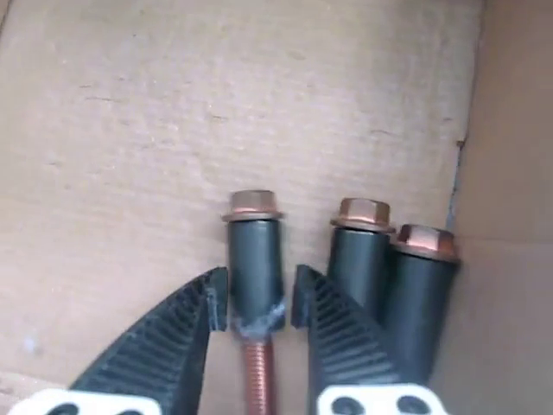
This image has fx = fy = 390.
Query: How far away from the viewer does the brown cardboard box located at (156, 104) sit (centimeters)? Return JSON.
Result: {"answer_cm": 15.9}
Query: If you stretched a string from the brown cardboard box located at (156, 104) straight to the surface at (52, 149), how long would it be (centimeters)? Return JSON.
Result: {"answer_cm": 4.7}
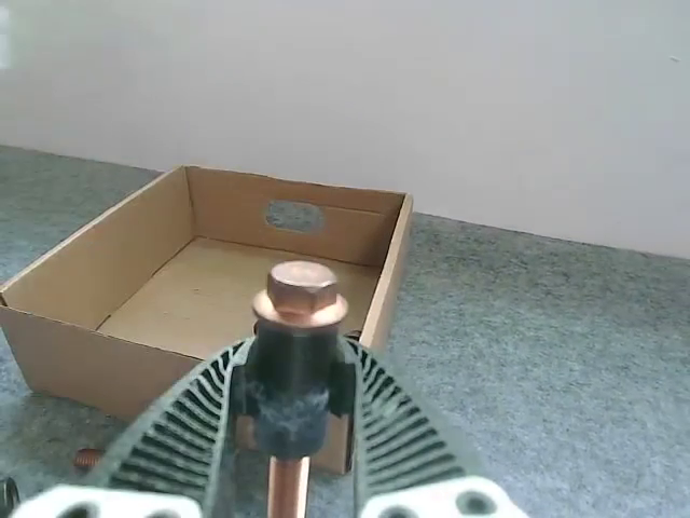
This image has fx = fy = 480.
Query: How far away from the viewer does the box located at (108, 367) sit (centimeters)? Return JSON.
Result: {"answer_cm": 23.3}
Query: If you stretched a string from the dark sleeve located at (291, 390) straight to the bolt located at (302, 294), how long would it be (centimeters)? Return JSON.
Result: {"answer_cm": 2.3}
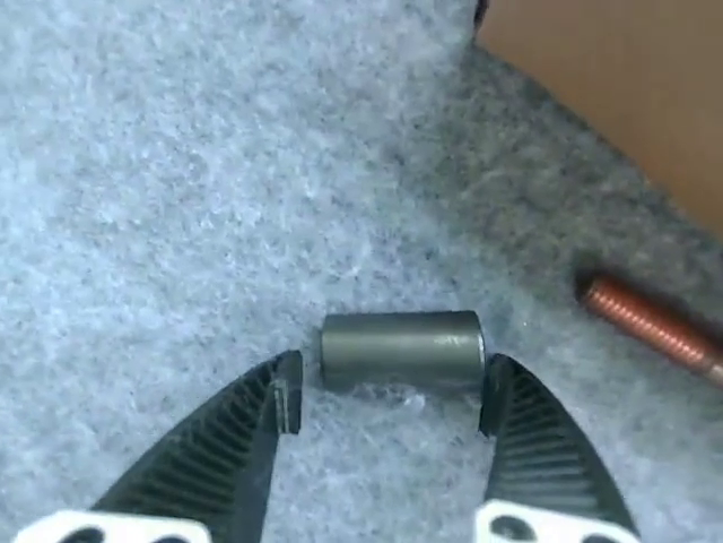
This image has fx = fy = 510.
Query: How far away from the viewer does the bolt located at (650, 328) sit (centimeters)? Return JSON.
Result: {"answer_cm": 10.7}
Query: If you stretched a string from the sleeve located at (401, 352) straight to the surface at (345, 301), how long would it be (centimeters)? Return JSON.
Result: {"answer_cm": 1.9}
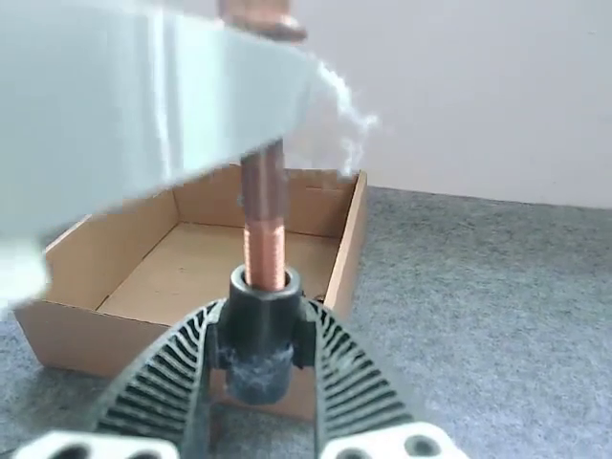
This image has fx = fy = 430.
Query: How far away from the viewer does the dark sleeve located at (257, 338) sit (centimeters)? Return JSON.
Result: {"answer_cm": 10.8}
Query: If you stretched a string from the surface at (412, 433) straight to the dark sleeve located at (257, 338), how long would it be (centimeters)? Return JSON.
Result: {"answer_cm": 4.6}
